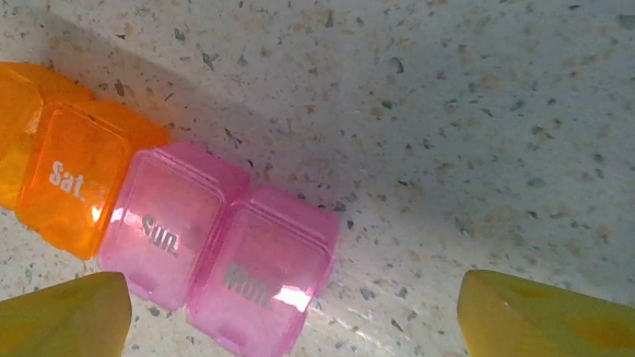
- Let me know the depth of the containers at 258,277. Roughly is fine.
- About 104 millimeters from the camera.
- Determine the left-right offset of the containers at 258,277 from the fingertips. Roughly is fine.
- 8 millimeters to the left, more or less.
